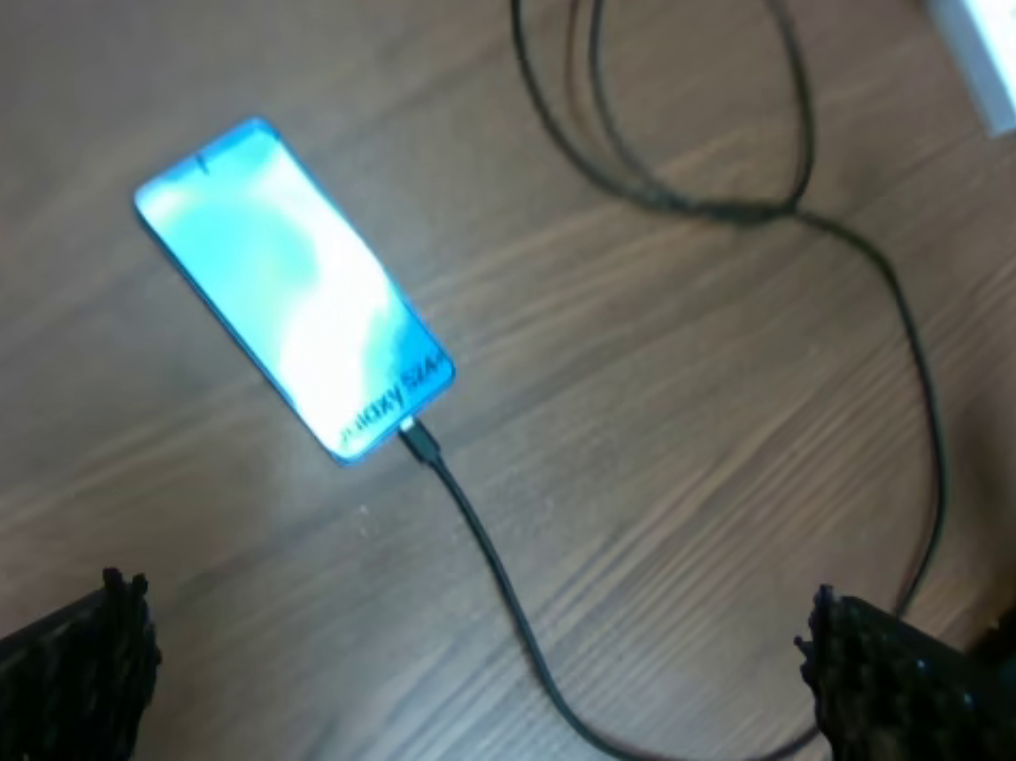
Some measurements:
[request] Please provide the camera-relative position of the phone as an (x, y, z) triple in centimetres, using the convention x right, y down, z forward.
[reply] (-9.7, -5.1, 32.9)
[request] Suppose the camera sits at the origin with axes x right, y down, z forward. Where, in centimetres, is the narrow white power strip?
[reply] (33.9, -23.4, 45.9)
